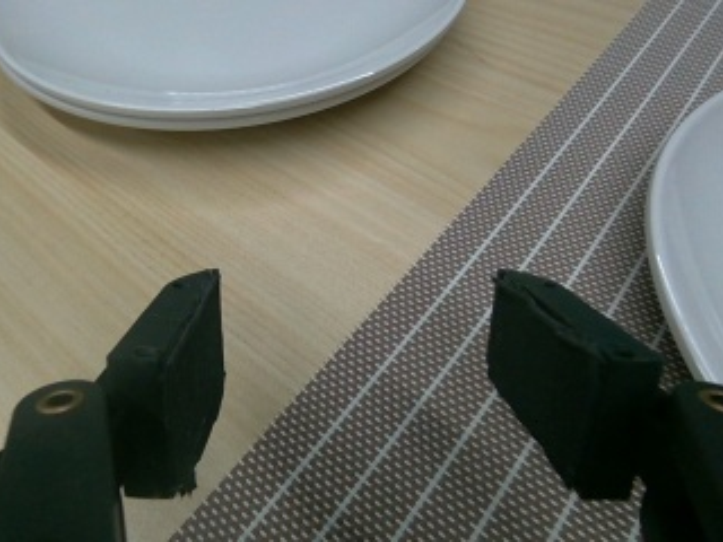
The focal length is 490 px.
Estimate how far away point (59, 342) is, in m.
0.138
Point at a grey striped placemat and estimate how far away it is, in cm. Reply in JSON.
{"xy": [396, 457], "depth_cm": 11.6}
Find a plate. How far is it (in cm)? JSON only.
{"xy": [175, 64], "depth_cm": 20.2}
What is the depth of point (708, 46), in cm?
20.1
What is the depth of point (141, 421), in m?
0.066
